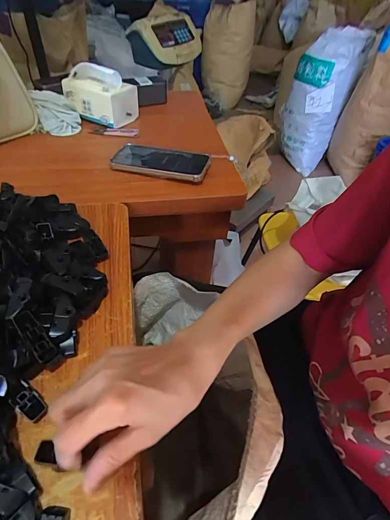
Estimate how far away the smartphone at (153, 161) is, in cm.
57.9
